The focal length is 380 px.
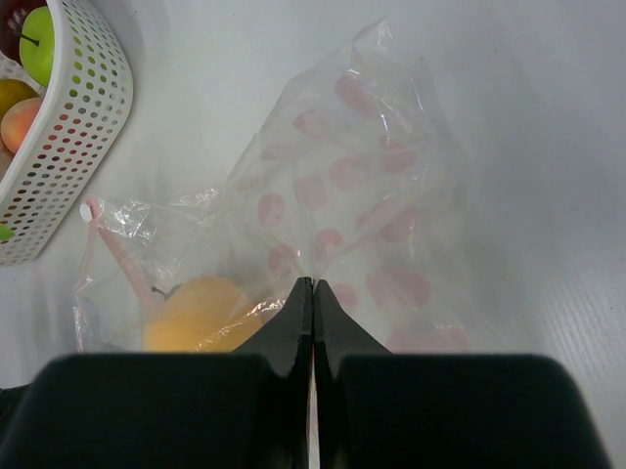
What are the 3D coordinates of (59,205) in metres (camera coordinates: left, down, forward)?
(0.282, -0.036, 0.415)

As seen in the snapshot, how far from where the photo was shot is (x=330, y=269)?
270 mm

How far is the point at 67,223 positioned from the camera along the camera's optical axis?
0.45 metres

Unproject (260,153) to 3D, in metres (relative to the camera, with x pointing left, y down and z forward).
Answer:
(0.045, -0.068, 0.307)

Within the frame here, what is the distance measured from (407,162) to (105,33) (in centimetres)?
33.7

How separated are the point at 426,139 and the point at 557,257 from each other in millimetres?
101

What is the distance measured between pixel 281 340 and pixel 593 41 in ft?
0.75

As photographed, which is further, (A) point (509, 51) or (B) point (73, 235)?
(B) point (73, 235)

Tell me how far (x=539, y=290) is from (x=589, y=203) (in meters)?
0.05

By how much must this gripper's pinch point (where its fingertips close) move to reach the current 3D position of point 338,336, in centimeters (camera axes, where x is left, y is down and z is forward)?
(-0.7, 0.4, -6.0)

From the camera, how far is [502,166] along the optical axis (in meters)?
0.22

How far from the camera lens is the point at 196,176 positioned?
342 millimetres

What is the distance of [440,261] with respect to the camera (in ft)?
0.77

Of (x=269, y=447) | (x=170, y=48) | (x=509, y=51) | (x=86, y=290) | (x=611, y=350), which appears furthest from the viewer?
(x=86, y=290)

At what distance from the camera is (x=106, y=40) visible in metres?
0.37

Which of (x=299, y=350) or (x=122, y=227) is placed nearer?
(x=299, y=350)

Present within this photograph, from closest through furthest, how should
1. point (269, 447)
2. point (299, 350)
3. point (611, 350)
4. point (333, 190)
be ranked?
point (269, 447), point (299, 350), point (611, 350), point (333, 190)

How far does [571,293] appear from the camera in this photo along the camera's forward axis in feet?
0.65

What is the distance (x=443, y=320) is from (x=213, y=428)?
0.723ft

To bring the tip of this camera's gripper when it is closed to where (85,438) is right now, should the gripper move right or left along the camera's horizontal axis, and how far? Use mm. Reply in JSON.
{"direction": "left", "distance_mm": 17}

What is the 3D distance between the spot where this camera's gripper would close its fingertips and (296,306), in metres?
0.04

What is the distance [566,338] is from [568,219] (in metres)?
0.06

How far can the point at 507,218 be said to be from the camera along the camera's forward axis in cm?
21.6

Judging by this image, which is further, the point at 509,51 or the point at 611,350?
the point at 509,51

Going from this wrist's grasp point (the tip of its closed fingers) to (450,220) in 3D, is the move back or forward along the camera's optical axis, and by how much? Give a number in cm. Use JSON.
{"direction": "forward", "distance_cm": 8.2}

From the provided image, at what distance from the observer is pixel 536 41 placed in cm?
21.2

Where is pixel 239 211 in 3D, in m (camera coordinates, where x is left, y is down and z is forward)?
(0.064, -0.022, 0.314)
